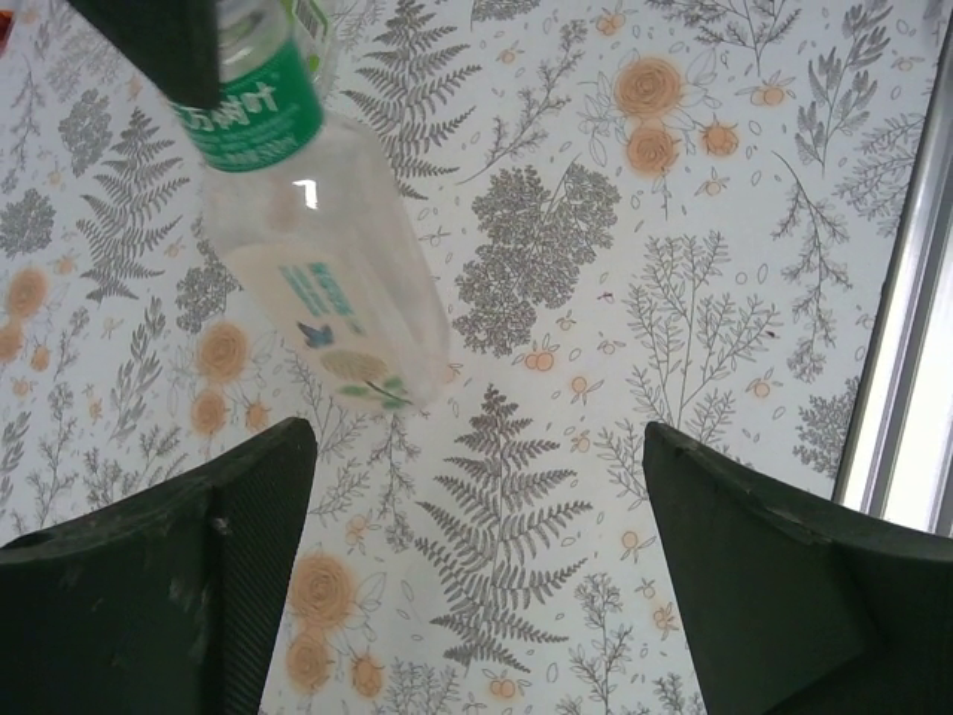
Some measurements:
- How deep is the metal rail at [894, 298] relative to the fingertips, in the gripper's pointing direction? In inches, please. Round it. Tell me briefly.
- Approximately 5 inches.
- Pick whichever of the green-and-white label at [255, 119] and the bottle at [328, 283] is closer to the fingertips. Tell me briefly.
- closer: the bottle
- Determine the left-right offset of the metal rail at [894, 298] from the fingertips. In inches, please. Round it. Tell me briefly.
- Should be 9 inches to the right.
